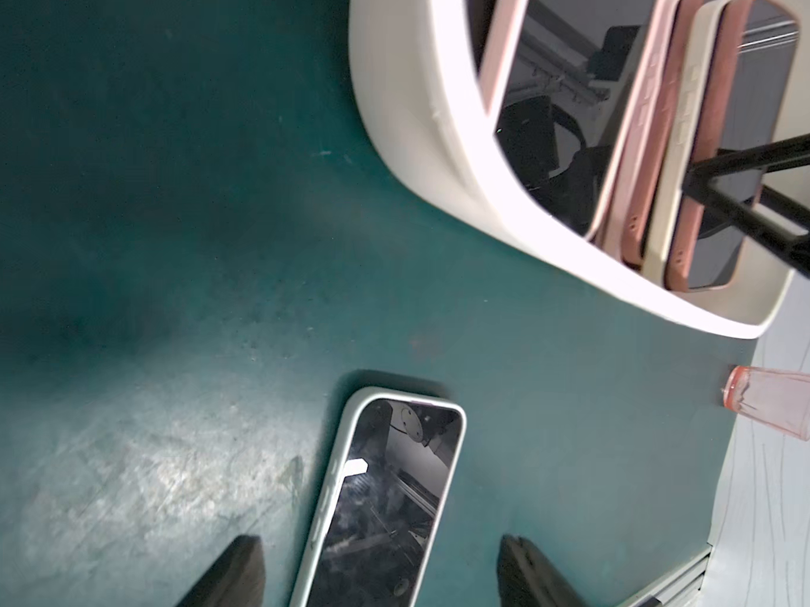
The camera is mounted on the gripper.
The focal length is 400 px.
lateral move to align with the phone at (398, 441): Right: 7 mm
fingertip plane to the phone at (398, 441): 86 mm
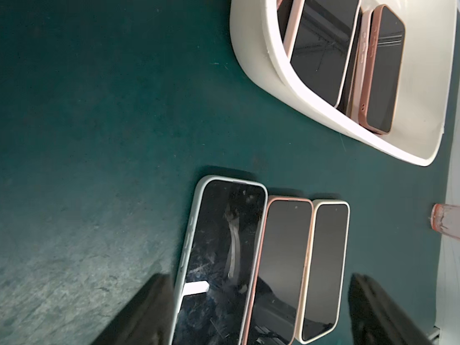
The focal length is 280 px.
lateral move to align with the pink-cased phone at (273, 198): Right: 11 mm
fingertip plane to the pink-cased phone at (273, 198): 159 mm
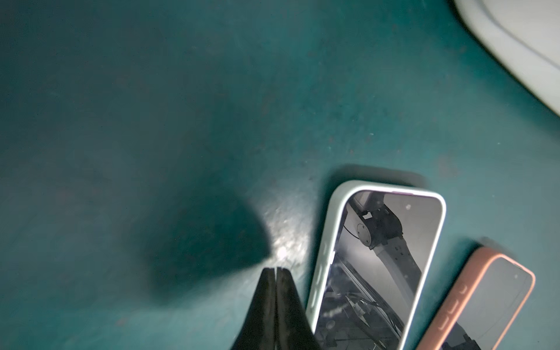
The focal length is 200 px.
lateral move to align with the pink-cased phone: Right: 149 mm
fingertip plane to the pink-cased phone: 37 mm
